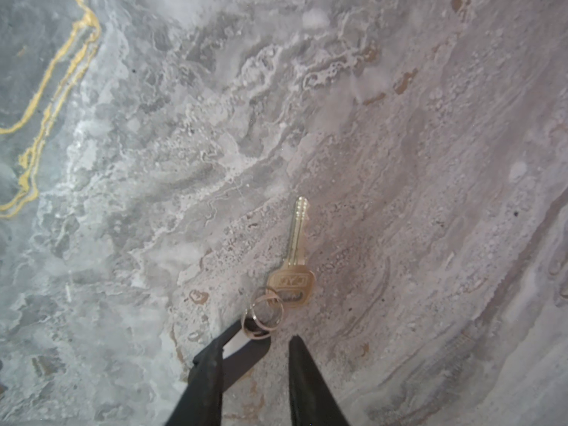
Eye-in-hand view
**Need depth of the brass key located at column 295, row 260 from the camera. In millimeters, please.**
125 millimeters.

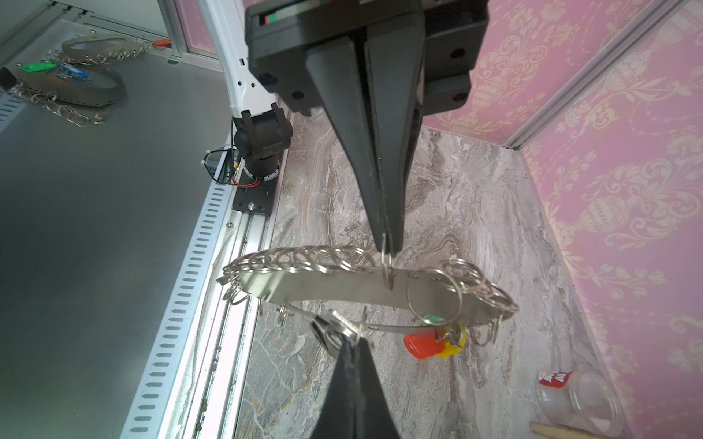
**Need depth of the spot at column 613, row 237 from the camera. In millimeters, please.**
563 millimeters.

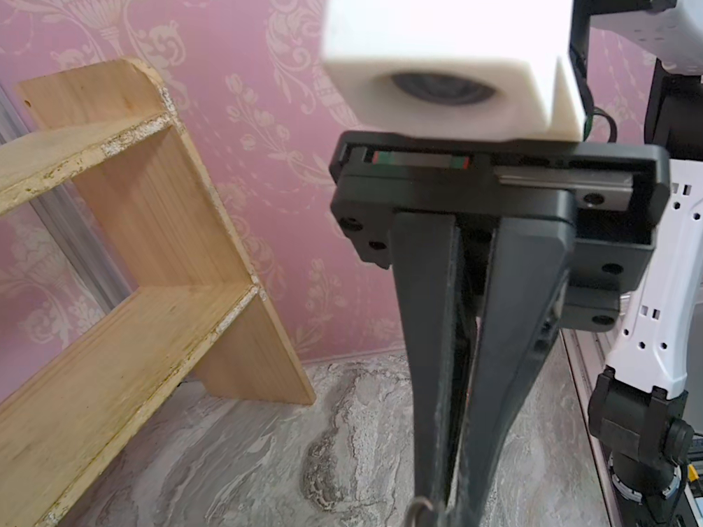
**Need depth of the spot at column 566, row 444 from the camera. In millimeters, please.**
533 millimeters.

